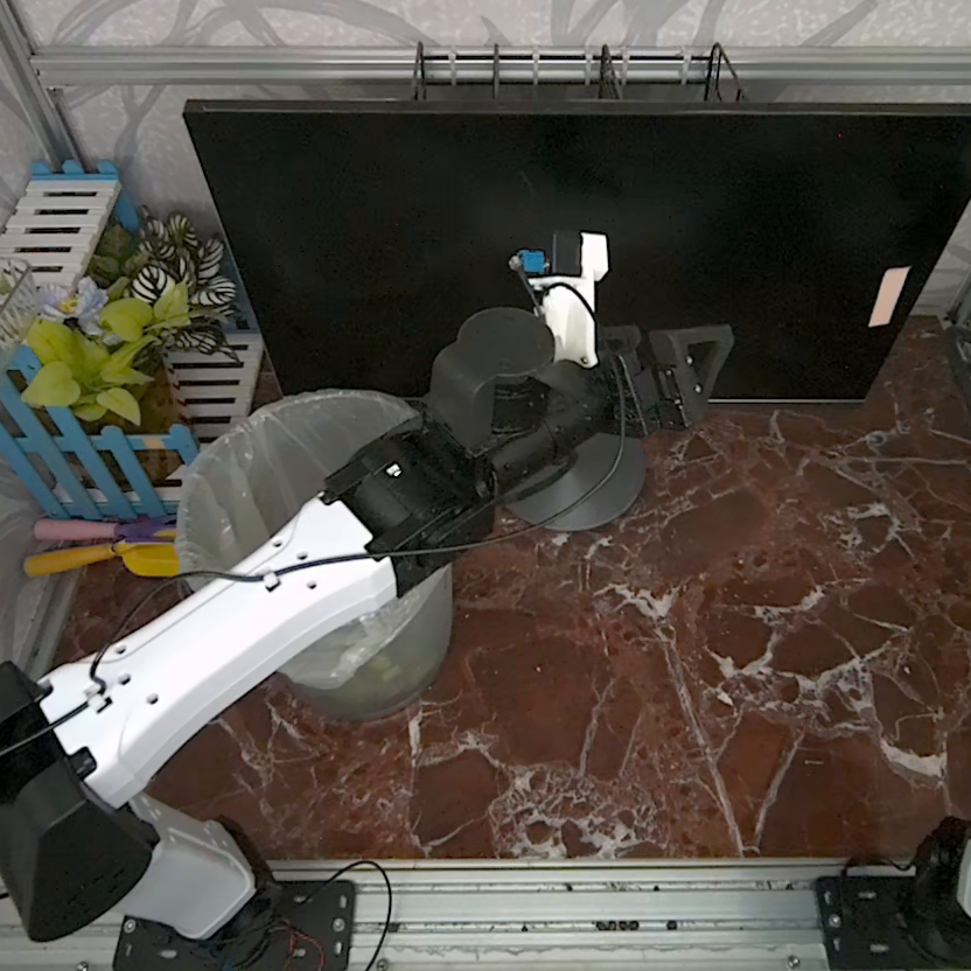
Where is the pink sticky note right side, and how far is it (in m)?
(882, 313), 0.796 m
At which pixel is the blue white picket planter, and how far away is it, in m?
(53, 233), 0.938 m
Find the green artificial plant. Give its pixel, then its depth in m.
(148, 274), 0.869 m
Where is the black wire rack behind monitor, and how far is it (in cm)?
(435, 68), 95.8 cm
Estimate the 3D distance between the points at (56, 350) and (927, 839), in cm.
88.1
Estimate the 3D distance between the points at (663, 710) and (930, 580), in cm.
35.2
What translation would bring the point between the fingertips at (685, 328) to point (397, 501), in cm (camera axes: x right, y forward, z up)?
-19.6, -14.3, -11.1
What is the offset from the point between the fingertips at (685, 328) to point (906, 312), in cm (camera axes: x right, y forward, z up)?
23.4, 15.1, 2.5
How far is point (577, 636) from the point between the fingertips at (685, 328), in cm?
42.6
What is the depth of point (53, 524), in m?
1.005
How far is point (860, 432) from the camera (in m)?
1.107
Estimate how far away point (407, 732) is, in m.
0.865
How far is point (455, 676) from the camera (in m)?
0.898
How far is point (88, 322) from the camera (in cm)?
85.1
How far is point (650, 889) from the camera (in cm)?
78.1
